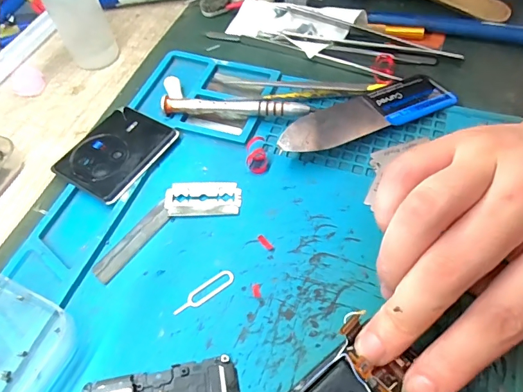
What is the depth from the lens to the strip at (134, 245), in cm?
21.8
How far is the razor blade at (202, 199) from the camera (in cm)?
23.0
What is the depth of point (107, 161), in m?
0.246
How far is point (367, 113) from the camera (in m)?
0.243
